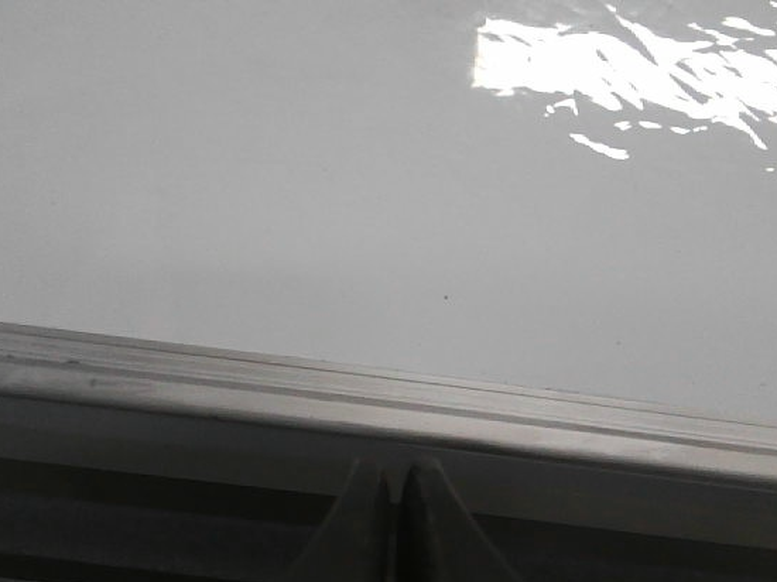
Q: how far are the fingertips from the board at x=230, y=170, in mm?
The board at x=230, y=170 sits 130 mm from the gripper's fingertips.
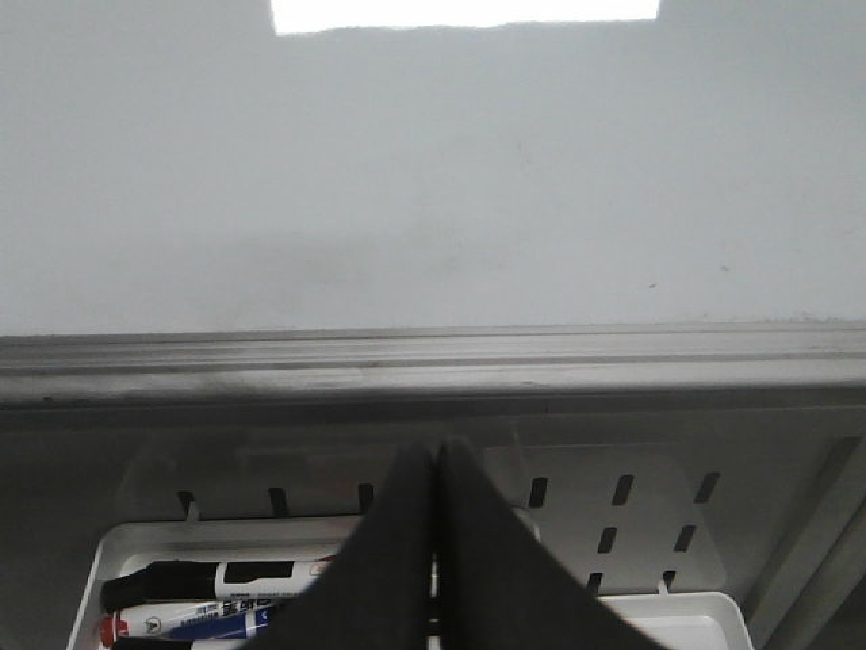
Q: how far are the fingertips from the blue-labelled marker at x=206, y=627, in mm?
The blue-labelled marker at x=206, y=627 sits 215 mm from the gripper's fingertips.
